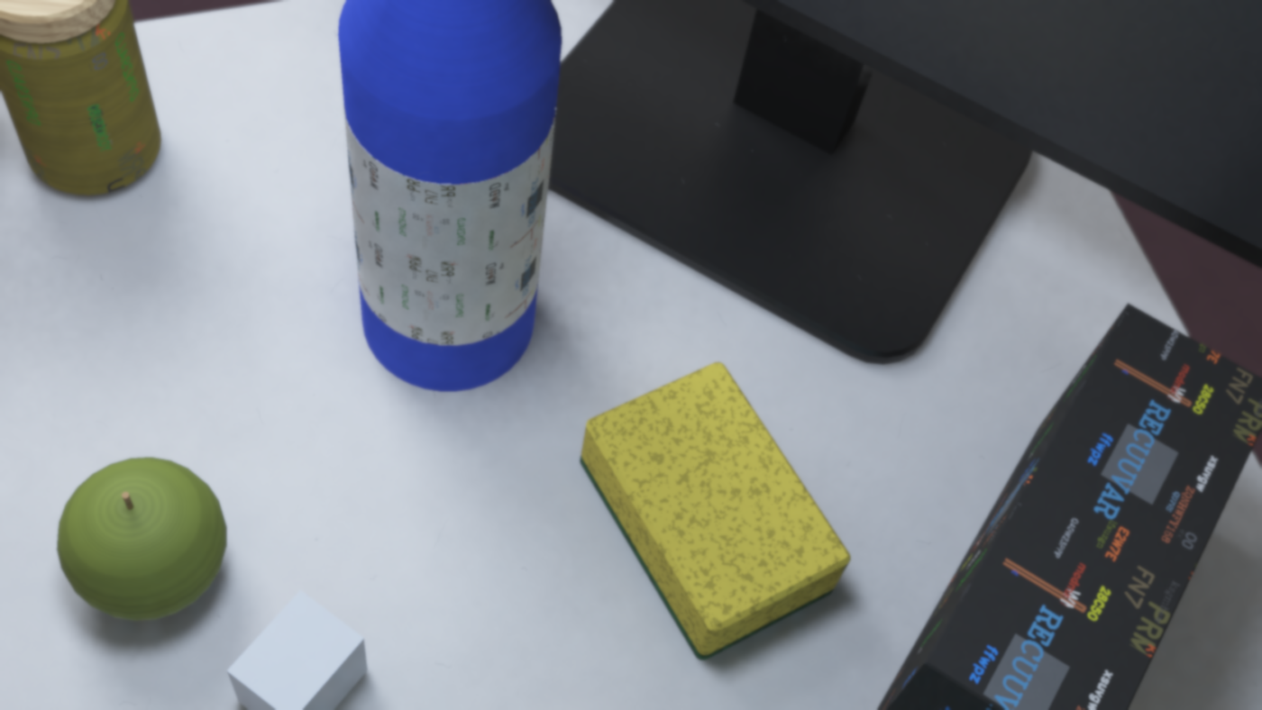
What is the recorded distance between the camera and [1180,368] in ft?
1.923

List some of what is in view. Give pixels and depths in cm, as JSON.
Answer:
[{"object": "sponge", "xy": [711, 509], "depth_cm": 61.1}]

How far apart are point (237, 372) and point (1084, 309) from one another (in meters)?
0.387

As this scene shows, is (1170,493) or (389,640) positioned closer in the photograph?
(1170,493)

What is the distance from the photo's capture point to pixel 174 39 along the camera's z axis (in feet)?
2.453

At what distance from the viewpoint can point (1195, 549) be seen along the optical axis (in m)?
0.548

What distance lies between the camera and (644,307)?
69.9cm

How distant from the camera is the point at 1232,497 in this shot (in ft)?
2.236

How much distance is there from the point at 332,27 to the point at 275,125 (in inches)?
2.61

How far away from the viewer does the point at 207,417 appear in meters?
0.648

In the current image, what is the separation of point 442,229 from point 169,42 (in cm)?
26.3

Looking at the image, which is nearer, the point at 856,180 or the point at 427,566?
the point at 427,566

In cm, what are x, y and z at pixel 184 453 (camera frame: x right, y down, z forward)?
(-18.5, 4.1, 63.9)

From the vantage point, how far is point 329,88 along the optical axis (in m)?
0.743

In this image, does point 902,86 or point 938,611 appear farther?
point 902,86

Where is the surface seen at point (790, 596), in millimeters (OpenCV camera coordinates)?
(62, 94, 602)

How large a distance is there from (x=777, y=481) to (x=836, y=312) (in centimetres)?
10.9

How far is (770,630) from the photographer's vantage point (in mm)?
627
